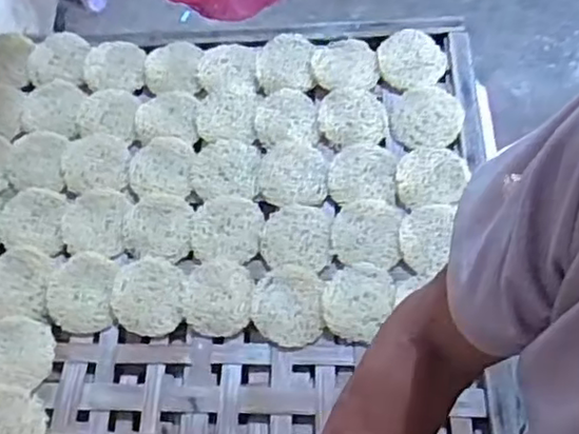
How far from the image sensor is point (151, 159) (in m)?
0.745

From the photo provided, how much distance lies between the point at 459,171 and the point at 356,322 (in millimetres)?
195

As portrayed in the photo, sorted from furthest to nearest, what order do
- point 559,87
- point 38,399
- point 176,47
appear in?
1. point 559,87
2. point 176,47
3. point 38,399

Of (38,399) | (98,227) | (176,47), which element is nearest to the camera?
(38,399)

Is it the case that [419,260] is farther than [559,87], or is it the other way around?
[559,87]

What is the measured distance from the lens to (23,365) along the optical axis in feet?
2.154

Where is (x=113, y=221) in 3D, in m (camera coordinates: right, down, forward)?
(-0.185, 0.005, 0.716)

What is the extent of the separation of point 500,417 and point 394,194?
24.0 cm

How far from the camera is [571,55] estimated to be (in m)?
1.585

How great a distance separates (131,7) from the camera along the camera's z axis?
5.740ft

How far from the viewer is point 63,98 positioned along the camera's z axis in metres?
0.782

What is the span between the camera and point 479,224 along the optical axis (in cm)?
40.4

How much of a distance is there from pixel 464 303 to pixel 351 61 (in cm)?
44.0

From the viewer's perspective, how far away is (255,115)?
0.760m

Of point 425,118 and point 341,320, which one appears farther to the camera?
point 425,118

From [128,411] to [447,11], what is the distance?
1.324 m

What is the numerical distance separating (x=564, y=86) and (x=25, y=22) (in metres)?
1.209

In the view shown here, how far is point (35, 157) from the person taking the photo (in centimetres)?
74.4

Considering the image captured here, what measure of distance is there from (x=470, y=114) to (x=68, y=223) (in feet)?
1.450

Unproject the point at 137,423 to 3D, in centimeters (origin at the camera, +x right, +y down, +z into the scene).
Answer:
(-14.5, 19.8, 65.3)

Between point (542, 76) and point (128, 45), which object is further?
point (542, 76)

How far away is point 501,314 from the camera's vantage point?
14.91 inches

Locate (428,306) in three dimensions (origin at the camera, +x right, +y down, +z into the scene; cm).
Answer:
(9.1, 5.9, 45.3)
